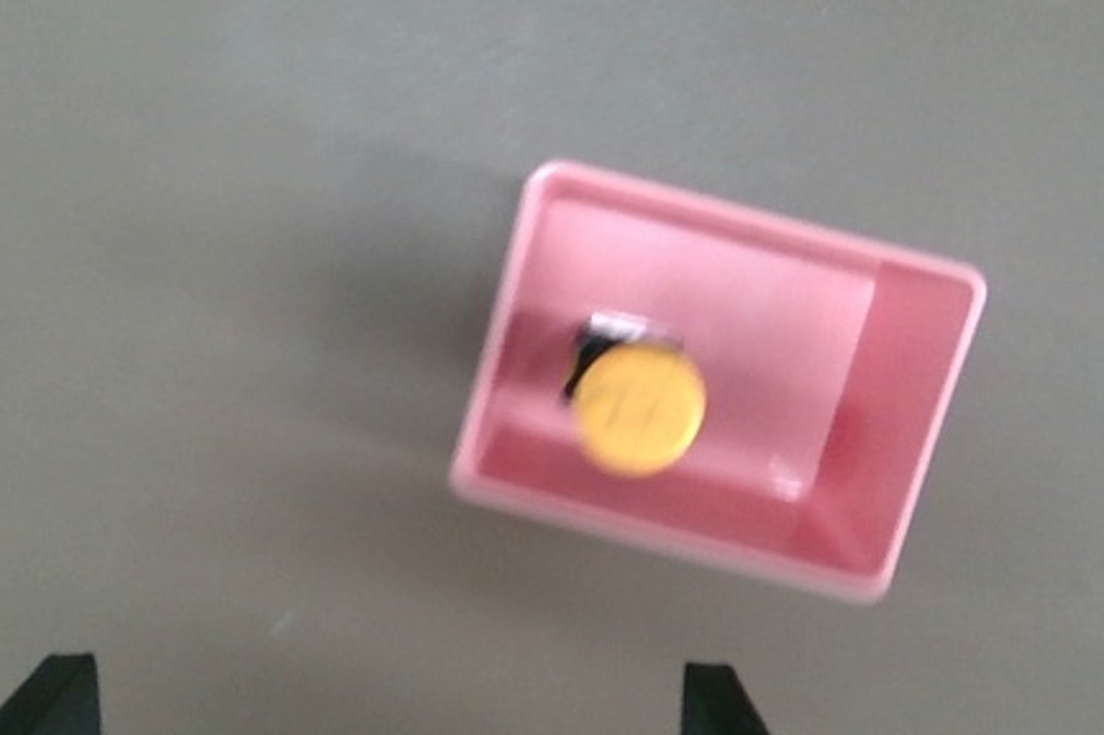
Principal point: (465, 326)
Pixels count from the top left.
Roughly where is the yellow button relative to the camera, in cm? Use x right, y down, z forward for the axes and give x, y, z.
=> (5.2, 2.5, 30.5)
